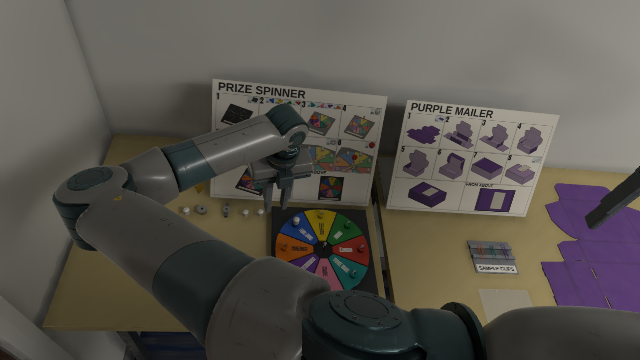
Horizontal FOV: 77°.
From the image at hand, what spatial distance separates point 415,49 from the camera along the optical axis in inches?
38.24

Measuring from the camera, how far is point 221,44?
940 mm

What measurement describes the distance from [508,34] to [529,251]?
57.4 centimetres

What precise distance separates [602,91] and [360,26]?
709 millimetres

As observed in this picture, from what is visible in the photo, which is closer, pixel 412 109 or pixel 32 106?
pixel 32 106

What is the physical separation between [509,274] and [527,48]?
569mm

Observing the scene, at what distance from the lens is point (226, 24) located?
901mm

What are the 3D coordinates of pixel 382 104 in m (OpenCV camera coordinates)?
(0.155, -0.187, 1.002)

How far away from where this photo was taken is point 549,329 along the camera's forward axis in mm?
296

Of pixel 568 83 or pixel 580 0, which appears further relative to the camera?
pixel 568 83

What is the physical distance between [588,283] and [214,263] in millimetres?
1070

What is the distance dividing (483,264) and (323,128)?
0.544 meters

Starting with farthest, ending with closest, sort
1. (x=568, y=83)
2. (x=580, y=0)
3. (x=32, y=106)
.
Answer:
(x=568, y=83)
(x=580, y=0)
(x=32, y=106)

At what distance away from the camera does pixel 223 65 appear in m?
0.986

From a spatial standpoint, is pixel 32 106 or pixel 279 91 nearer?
pixel 32 106

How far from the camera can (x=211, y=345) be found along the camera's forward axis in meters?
0.352

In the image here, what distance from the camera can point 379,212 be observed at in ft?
3.661

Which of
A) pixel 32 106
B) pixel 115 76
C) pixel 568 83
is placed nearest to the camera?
pixel 32 106

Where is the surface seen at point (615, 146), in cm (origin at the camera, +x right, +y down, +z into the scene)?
(93.8, -10.6, 128.4)

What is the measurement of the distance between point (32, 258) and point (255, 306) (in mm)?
677

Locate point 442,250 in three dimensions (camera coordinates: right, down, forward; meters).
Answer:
(0.322, 0.185, 1.062)

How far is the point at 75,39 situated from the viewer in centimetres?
90.5

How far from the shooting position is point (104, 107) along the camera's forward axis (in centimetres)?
107.5
